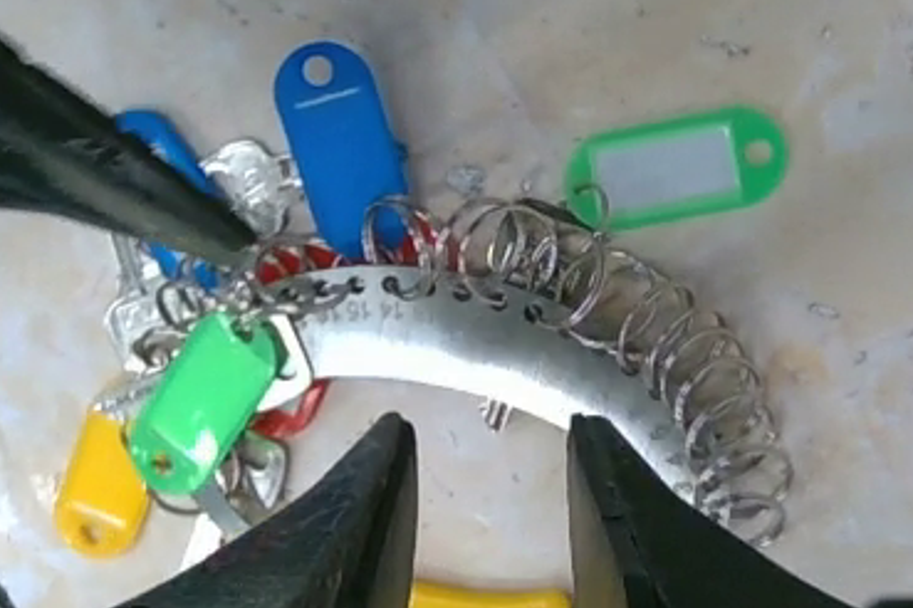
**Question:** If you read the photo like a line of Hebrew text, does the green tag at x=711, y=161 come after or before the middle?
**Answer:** Before.

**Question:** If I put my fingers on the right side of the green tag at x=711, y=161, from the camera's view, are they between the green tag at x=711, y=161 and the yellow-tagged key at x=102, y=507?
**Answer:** No.

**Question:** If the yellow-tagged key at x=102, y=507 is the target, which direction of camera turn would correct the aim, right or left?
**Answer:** Left.

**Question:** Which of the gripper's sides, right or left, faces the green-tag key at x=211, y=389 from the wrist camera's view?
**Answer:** Left.

